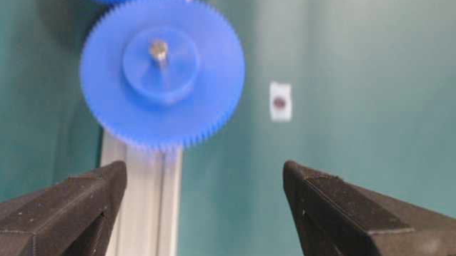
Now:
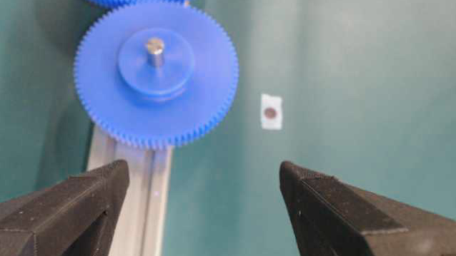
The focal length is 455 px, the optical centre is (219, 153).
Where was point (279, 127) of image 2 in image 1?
[289, 118]
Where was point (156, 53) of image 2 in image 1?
[159, 56]
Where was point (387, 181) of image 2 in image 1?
[400, 170]
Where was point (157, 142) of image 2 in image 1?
[166, 144]
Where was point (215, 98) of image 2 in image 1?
[222, 97]
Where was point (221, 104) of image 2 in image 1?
[228, 103]
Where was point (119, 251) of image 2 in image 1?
[134, 252]
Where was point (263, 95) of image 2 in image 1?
[271, 84]
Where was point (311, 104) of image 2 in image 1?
[321, 93]
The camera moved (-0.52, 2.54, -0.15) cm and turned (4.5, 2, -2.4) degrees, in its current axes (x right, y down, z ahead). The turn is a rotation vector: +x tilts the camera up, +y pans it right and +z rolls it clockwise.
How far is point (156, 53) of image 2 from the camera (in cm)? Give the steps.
Match in image 1: (159, 56)
Lens distortion: small
Without the rotation = (159, 56) rotated by (-4.5, -2, 2.4) degrees = (147, 90)
Parallax in y = 90 − 53 = 37 px
Pixels from centre = 90 − 153 = -63 px
Depth = (focal length × move down − pixels from centre × move ahead) ÷ parallax = (455 × 2.54 − (-63) × (-0.15)) ÷ 37 = (1155.7 − 9.45) ÷ 37 = 1146.25 ÷ 37 = 31.0 cm
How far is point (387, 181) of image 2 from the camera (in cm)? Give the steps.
Match in image 1: (400, 170)
Lens distortion: small
Without the rotation = (400, 170) rotated by (-4.5, -2, 2.4) degrees = (381, 213)
Parallax in y = 213 − 181 = 32 px
Pixels from centre = 213 − 153 = 60 px
Depth = (focal length × move down − pixels from centre × move ahead) ÷ parallax = (455 × 2.54 − 60 × (-0.15)) ÷ 32 = (1155.7 − (-9)) ÷ 32 = 1164.7 ÷ 32 = 36.4 cm
